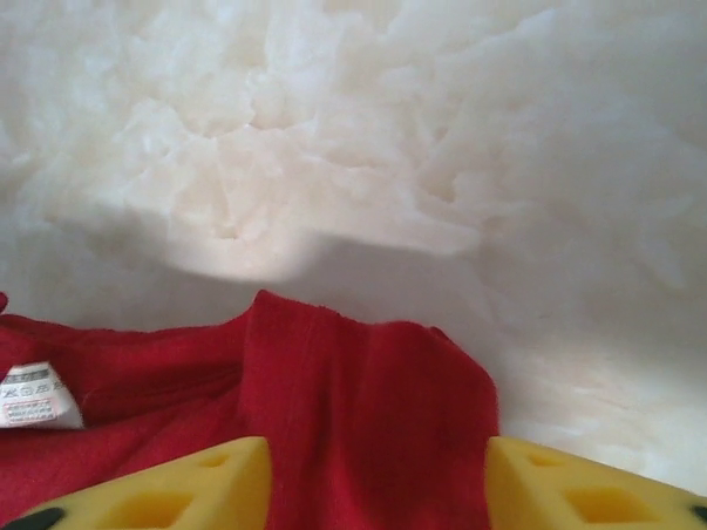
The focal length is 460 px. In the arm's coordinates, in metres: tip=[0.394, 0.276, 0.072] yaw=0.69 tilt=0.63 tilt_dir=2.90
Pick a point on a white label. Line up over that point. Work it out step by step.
White label: pixel (39, 396)
Going straight down, the gripper lands at: (424, 424)
Offset right in the picture ≈ -0.115 m
Offset up in the picture ≈ 0.004 m
Picture right, in the arm's axes = (cos(yaw), sin(yaw)) = (cos(0.69), sin(0.69)) = (0.771, 0.637)
Picture up, in the arm's axes = (-sin(yaw), cos(yaw)) = (-0.637, 0.771)
Move = offset right × picture right + offset up × picture up = -0.115 × (0.771, 0.637) + 0.004 × (-0.637, 0.771) = (-0.091, -0.070) m
Target = tip + move = (0.394, 0.276) + (-0.091, -0.070) = (0.303, 0.206) m
Distance to move = √((-0.091)² + (-0.070)²) = 0.115 m
Lined up before moving (within 0.02 m)? 0.115 ≥ 0.02, so no
